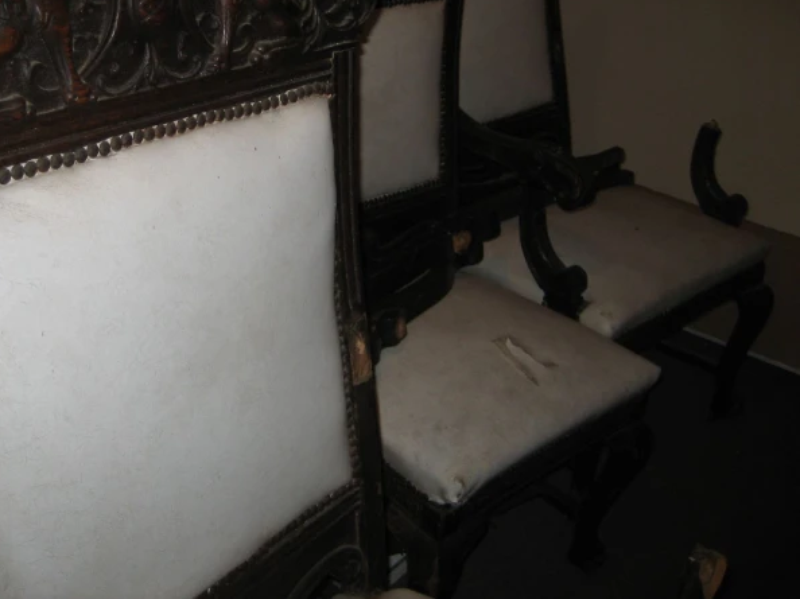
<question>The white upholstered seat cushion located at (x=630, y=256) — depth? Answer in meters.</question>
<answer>2.321 meters</answer>
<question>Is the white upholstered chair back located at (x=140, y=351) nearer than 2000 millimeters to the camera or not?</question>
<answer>Yep</answer>
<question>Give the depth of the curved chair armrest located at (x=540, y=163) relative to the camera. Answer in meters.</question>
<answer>2.163 meters</answer>
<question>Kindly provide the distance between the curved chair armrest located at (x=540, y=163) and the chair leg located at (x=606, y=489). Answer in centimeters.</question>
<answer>60.2 centimeters</answer>
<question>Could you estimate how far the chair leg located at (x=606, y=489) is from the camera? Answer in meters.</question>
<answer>2.148 meters</answer>
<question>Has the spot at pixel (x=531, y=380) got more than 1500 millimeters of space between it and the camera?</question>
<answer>Yep</answer>
